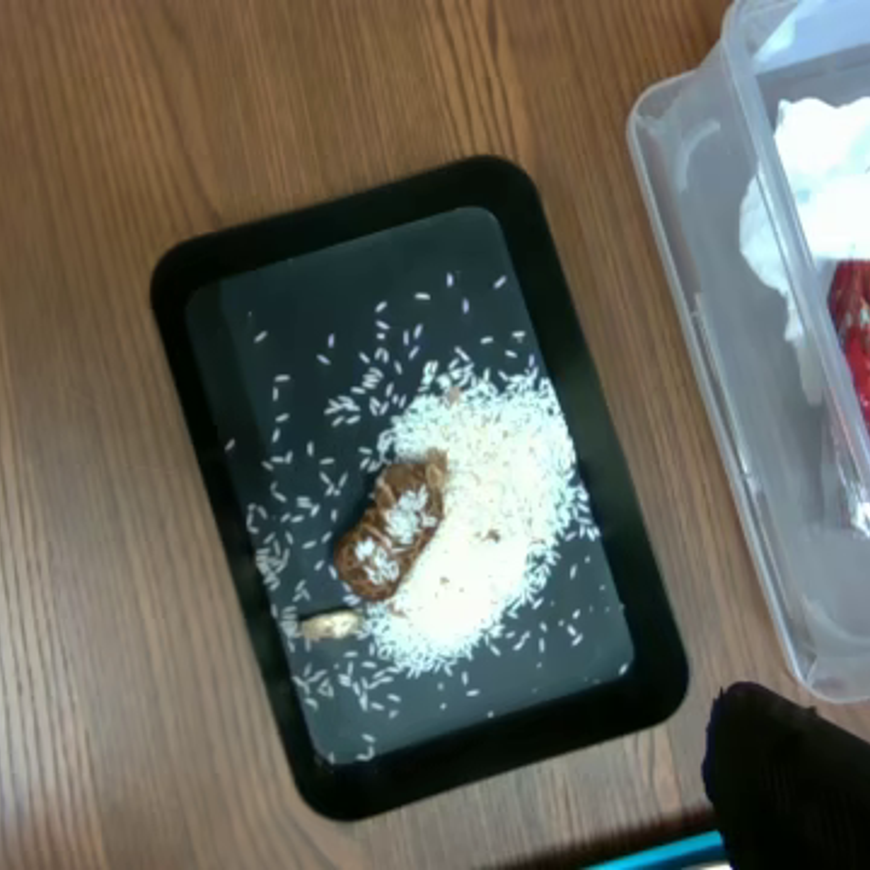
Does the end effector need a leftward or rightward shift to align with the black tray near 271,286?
Hmm, left.
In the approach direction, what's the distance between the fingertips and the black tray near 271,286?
It's 31.9 cm.
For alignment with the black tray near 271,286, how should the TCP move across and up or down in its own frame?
Move the gripper 3.3 cm left and 3.4 cm down.
